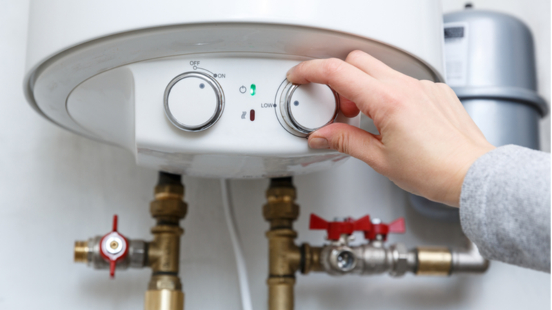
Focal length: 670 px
How long is the brass hex nut located at column 168, row 208 in actual size? Answer in a sentence.
The physical length of the brass hex nut located at column 168, row 208 comes to roughly 3.3 centimetres.
What's the depth to the brass pipe fitting located at column 434, row 261? Answer in a sentence.
From where the picture was taken, the brass pipe fitting located at column 434, row 261 is about 62.5 centimetres away.
Estimate the actual length of the boiler control panel located at column 221, row 115. Answer in a sentence.
The length of the boiler control panel located at column 221, row 115 is about 19.5 centimetres.
